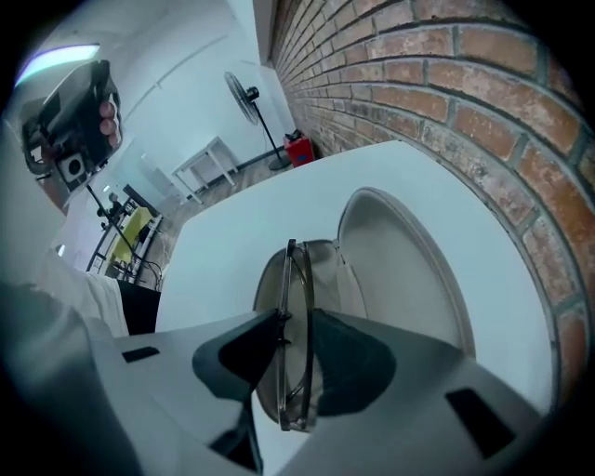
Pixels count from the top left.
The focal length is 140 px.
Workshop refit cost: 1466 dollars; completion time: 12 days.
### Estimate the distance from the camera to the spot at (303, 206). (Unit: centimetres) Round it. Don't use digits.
Twenty-one centimetres

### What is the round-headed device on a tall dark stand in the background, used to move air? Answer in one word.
Fan

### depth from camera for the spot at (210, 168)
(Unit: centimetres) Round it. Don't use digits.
Two hundred fourteen centimetres

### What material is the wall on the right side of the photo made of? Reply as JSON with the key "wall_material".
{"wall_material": "brick"}

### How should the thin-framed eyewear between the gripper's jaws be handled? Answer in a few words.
Gently, without squeezing or touching the lenses

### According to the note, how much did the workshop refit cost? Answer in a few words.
1466 dollars

